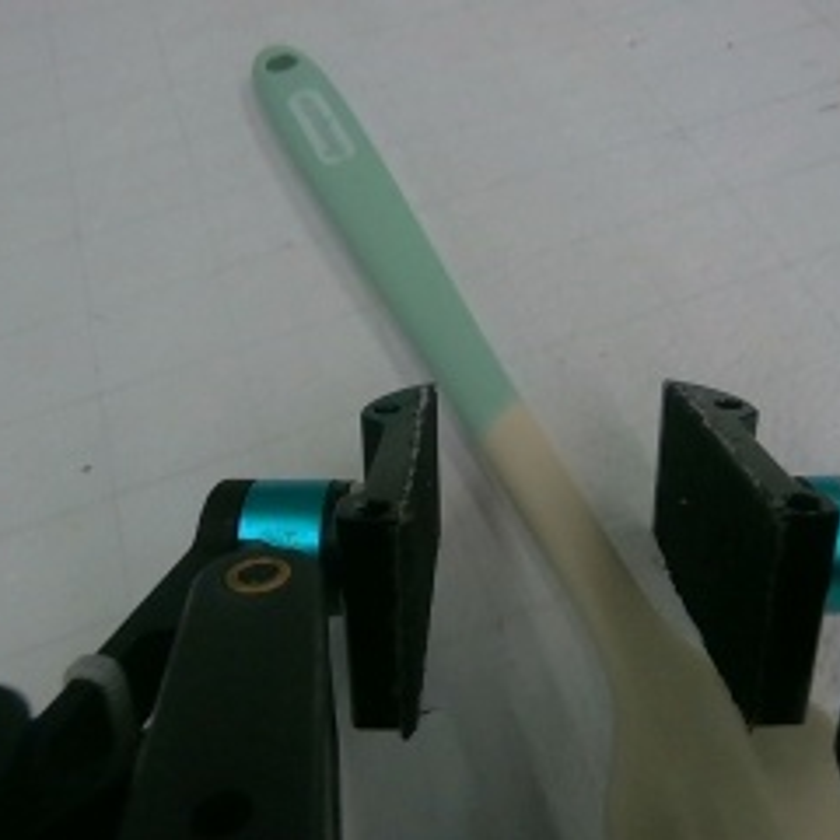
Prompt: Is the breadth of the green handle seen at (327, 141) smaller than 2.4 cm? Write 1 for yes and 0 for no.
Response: 1

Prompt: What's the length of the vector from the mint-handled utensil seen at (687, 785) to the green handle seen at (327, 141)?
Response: 5.1 in.

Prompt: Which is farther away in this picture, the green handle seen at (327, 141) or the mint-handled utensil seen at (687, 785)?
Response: The green handle.

